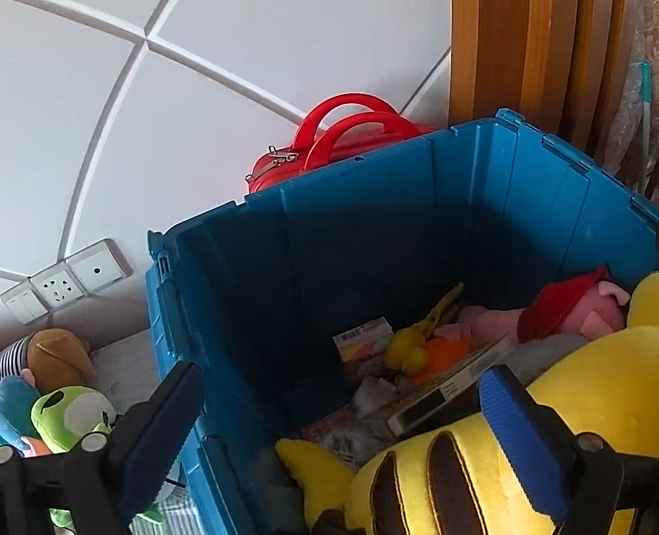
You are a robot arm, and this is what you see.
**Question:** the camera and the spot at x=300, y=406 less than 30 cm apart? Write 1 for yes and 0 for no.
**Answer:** 0

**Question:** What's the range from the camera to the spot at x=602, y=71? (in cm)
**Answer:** Roughly 49.8 cm from the viewpoint.

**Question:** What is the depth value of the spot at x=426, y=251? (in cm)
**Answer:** About 44.4 cm from the camera.

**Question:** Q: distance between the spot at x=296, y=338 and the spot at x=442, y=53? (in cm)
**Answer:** 52.1 cm or so.

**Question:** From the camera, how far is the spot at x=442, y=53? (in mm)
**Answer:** Maybe 534 mm.

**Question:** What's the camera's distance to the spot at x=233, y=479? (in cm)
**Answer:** The depth is 14.7 cm.

